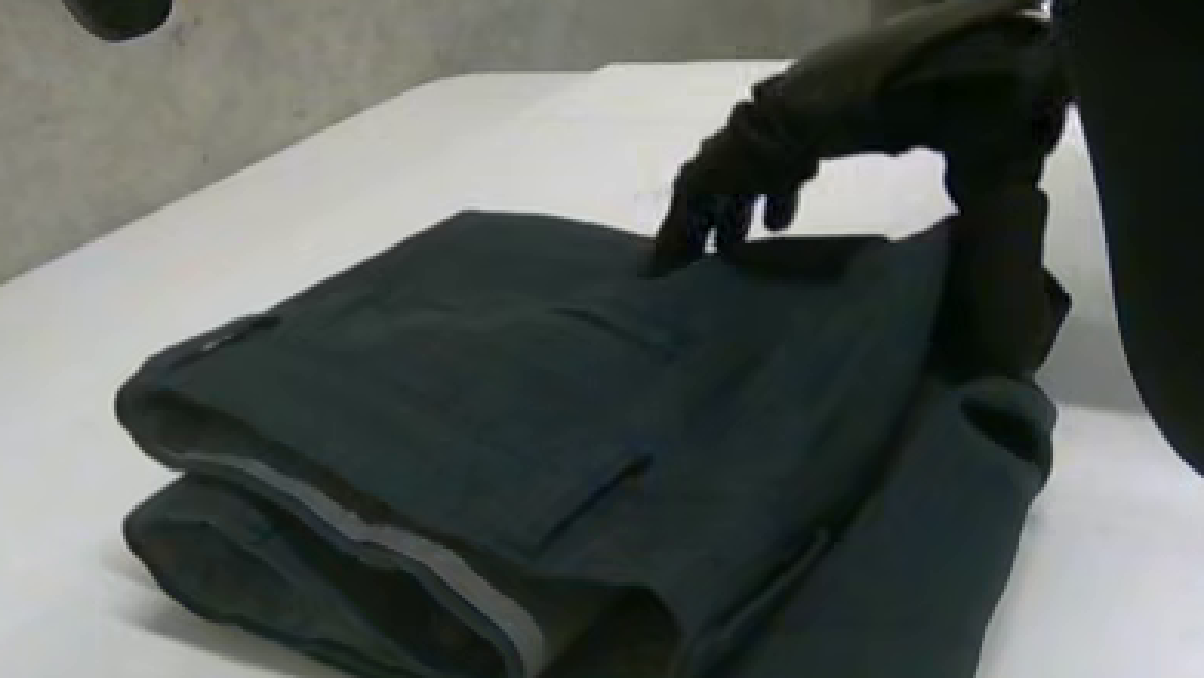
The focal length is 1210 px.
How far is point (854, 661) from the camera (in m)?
0.29
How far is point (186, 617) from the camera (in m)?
0.39
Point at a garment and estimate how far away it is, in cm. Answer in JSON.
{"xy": [521, 479], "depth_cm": 32.2}
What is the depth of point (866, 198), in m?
0.59
